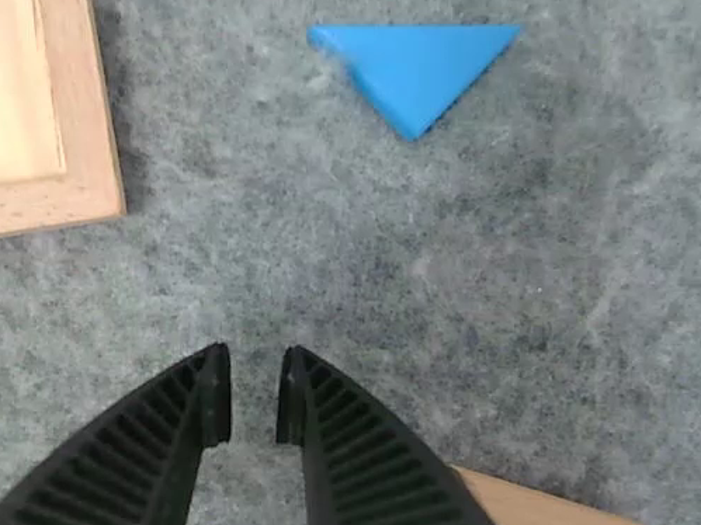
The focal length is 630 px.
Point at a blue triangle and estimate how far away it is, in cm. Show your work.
Position in the image: (416, 65)
Edge pixels: (413, 25), (413, 139)
Size in the image = 139 - 25 = 114 px
True size ≈ 2.5 cm
Distance from the camera = focal length · true size / size in the image = 630 · 2.5 / 114 = 13.8 cm
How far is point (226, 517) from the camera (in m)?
0.14
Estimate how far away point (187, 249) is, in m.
0.14
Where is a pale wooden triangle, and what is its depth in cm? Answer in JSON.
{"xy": [548, 524], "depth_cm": 14.9}
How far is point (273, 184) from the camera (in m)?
0.15
